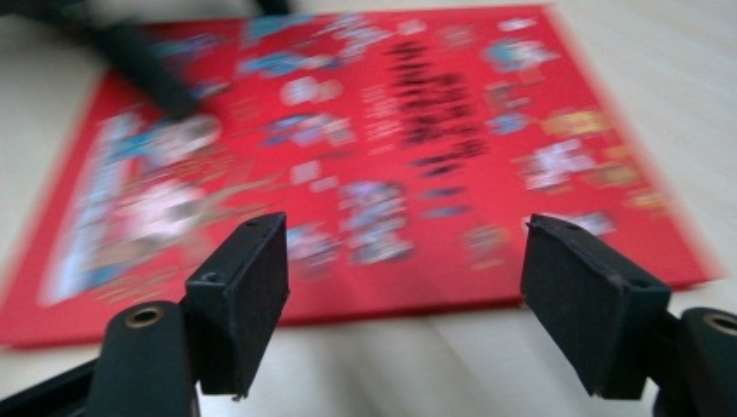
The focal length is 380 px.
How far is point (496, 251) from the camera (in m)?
0.140
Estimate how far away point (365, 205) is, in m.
0.149
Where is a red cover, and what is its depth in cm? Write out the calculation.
Position in the image: (411, 125)
Endpoints: (51, 189), (624, 142)
Span in the image = √((624 - 51)² + (189 - 142)²) = 575 px
Real span ≈ 24.8 cm
Depth = focal length · real span / span in the image = 380 · 24.8 / 575 = 16.4 cm
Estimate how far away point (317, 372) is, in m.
0.124
